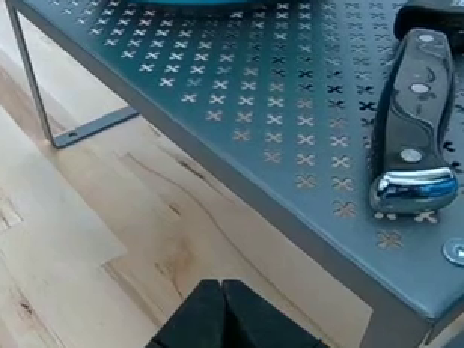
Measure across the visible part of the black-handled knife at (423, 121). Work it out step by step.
True size ~ 2.1 cm
Edge pixels: (377, 121), (448, 121)
Apparent size = 448 - 377 = 71 px
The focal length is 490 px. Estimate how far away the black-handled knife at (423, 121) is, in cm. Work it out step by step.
Depth = focal length * true size / apparent size = 490 * 2.1 / 71 = 14.5 cm
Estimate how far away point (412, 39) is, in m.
0.19
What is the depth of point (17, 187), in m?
0.37
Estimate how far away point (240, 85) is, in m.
0.20
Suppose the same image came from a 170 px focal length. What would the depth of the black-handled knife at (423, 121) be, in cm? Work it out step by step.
Depth = focal length * true size / apparent size = 170 * 2.1 / 71 = 5.0 cm
